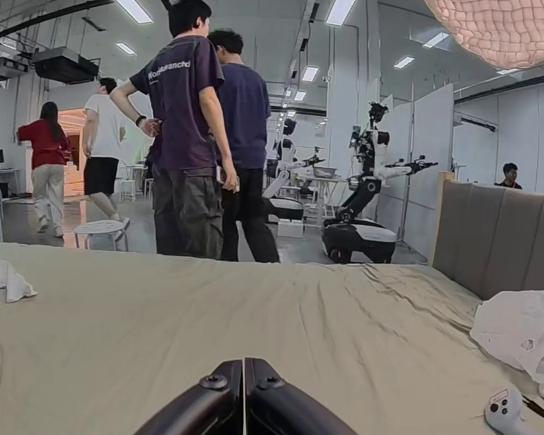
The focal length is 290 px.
<question>Hey, which is nearer the camera, pixel (x=66, y=43) or pixel (x=405, y=258)?
A. pixel (x=405, y=258)
B. pixel (x=66, y=43)</question>
<answer>A. pixel (x=405, y=258)</answer>
<question>Answer this for the image: pixel (x=6, y=156) closer to the camera than pixel (x=322, y=328)?
A. No
B. Yes</question>
<answer>A. No</answer>
<question>Measure how far pixel (x=322, y=328) and pixel (x=347, y=118) are from each other.
A. 5.86 meters
B. 10.65 meters</question>
<answer>A. 5.86 meters</answer>
<question>What's the range from the camera to pixel (x=347, y=118)?
A. 9.62 meters
B. 15.97 meters
C. 5.80 meters
D. 26.49 meters</question>
<answer>C. 5.80 meters</answer>
<question>Check: pixel (x=20, y=49) nearer than 3 meters to camera?
A. Yes
B. No</question>
<answer>B. No</answer>
<question>Tell me the distance from the camera to pixel (x=334, y=101).
A. 2.87 meters
B. 5.77 meters
C. 1.43 meters
D. 0.71 meters</question>
<answer>B. 5.77 meters</answer>
